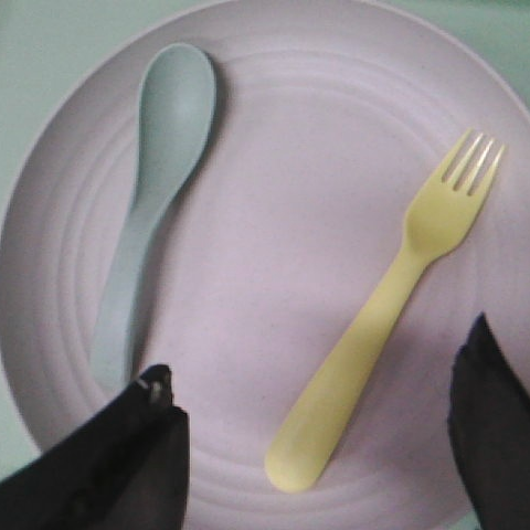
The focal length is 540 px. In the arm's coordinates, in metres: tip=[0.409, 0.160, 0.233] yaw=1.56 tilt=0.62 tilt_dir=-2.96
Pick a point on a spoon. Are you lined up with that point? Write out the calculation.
Spoon: at (178, 88)
Where the gripper would land if lowered vertically: (352, 395)
Gap right in the image: about -0.069 m
Gap up in the image: about 0.133 m
Image right, in the arm's axes = (cos(yaw), sin(yaw)) = (cos(1.56), sin(1.56)) = (0.011, 1.000)
Image up, in the arm's axes = (-sin(yaw), cos(yaw)) = (-1.000, 0.011)
Move = gap right * image right + gap up * image up = -0.069 * (0.011, 1.000) + 0.133 * (-1.000, 0.011) = (-0.134, -0.068) m
Goal = tip + move = (0.409, 0.160) + (-0.134, -0.068) = (0.275, 0.092) m
Distance to move = sqrt((-0.134)^2 + (-0.068)^2) = 0.150 m
Lined up (within 0.02 m)? 0.150 >= 0.02, so no
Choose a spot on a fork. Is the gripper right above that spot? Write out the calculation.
Fork: at (441, 215)
Where the gripper would land if lowered vertically: (352, 395)
Gap right in the image: about 0.040 m
Gap up in the image: about 0.071 m
Image right, in the arm's axes = (cos(yaw), sin(yaw)) = (cos(1.56), sin(1.56)) = (0.011, 1.000)
Image up, in the arm's axes = (-sin(yaw), cos(yaw)) = (-1.000, 0.011)
Move = gap right * image right + gap up * image up = 0.040 * (0.011, 1.000) + 0.071 * (-1.000, 0.011) = (-0.071, 0.041) m
Goal = tip + move = (0.409, 0.160) + (-0.071, 0.041) = (0.338, 0.201) m
Distance to move = sqrt((-0.071)^2 + 0.041^2) = 0.082 m
Lined up (within 0.02 m)? 0.082 >= 0.02, so no
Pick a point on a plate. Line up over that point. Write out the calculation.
Plate: at (347, 94)
Where the gripper would land if lowered vertically: (352, 395)
Gap right in the image: about 0.004 m
Gap up in the image: about 0.132 m
Image right, in the arm's axes = (cos(yaw), sin(yaw)) = (cos(1.56), sin(1.56)) = (0.011, 1.000)
Image up, in the arm's axes = (-sin(yaw), cos(yaw)) = (-1.000, 0.011)
Move = gap right * image right + gap up * image up = 0.004 * (0.011, 1.000) + 0.132 * (-1.000, 0.011) = (-0.132, 0.005) m
Goal = tip + move = (0.409, 0.160) + (-0.132, 0.005) = (0.277, 0.165) m
Distance to move = sqrt((-0.132)^2 + 0.005^2) = 0.132 m
Lined up to begin with (within 0.02 m)? 0.132 >= 0.02, so no
